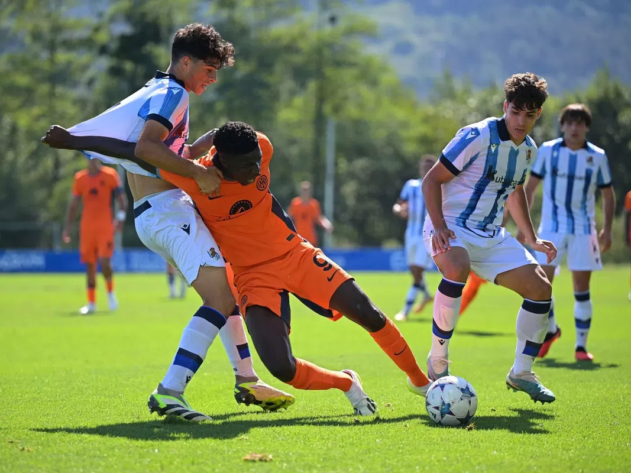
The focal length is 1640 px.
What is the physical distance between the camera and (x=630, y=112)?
51.8 m

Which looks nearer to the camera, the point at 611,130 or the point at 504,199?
the point at 504,199

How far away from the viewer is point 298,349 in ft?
63.5

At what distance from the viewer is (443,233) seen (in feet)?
39.5

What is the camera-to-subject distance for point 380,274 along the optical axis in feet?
204

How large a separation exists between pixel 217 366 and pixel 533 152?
5152 millimetres

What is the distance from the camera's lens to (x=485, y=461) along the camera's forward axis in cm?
857

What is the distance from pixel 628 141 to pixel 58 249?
105 ft

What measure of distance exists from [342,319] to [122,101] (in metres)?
17.6

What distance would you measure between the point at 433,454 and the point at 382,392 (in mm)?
4432

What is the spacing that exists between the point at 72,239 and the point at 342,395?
214 ft

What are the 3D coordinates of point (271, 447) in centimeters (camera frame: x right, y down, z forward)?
(-24, 117, 904)

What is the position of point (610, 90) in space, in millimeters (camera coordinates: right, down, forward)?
(10943, -5439, 60714)

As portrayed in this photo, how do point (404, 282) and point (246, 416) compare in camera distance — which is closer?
point (246, 416)

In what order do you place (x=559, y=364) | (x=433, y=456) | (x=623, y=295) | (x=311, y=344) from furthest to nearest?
(x=623, y=295)
(x=311, y=344)
(x=559, y=364)
(x=433, y=456)

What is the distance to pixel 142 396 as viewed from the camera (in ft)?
41.4

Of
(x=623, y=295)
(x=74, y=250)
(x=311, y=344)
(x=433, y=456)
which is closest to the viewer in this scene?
(x=433, y=456)

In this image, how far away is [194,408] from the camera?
1174cm

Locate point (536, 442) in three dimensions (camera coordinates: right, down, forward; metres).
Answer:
(1.29, 1.20, 9.52)

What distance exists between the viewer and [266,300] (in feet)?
35.7

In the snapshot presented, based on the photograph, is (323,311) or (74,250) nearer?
(323,311)

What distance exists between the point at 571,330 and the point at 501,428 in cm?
1478

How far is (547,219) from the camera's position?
60.1ft
